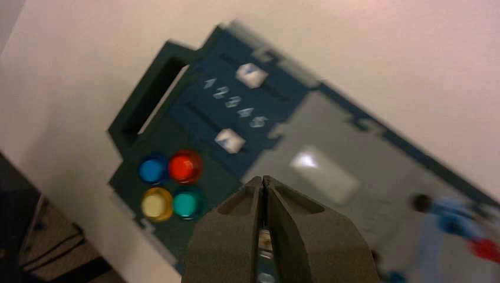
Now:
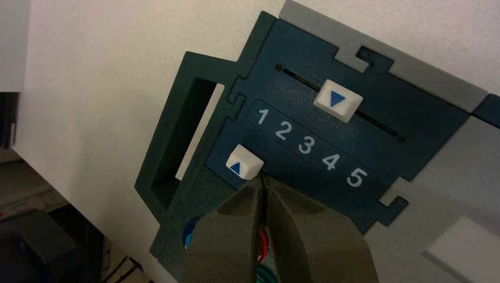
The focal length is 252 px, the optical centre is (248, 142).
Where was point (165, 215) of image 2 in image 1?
[128, 151]
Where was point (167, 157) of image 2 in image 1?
[139, 110]
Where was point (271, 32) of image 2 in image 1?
[222, 36]
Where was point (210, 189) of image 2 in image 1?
[167, 131]
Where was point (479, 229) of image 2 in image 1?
[315, 149]
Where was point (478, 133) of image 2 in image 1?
[316, 98]
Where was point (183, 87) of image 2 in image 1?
[161, 62]
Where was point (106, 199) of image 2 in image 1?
[61, 166]
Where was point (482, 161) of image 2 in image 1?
[317, 112]
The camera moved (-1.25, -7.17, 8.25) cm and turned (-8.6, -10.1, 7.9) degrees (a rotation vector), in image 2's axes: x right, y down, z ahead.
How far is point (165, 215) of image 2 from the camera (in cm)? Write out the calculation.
Same point in image 1: (128, 151)
Lens distortion: small
Without the rotation = (128, 151) rotated by (8.6, 10.1, -7.9) degrees = (178, 126)
Disparity in y = 126 − 215 = -89 px
Pixels from centre = 126 − 142 = -16 px
Depth = (focal length × move down − pixels from centre × move ahead) / disparity = (252 × (-7.17) − (-16) × 8.25) / (-89) = (-1806.84 − (-132)) / (-89) = -1674.84 / (-89) = 18.8 cm
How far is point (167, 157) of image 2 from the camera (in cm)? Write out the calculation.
Same point in image 1: (139, 110)
Lens distortion: small
Without the rotation = (139, 110) rotated by (8.6, 10.1, -7.9) degrees = (181, 86)
Disparity in y = 86 − 157 = -71 px
Pixels from centre = 86 − 142 = -56 px
Depth = (focal length × move down − pixels from centre × move ahead) / disparity = (252 × (-7.17) − (-56) × 8.25) / (-71) = (-1806.84 − (-462)) / (-71) = -1344.84 / (-71) = 18.9 cm
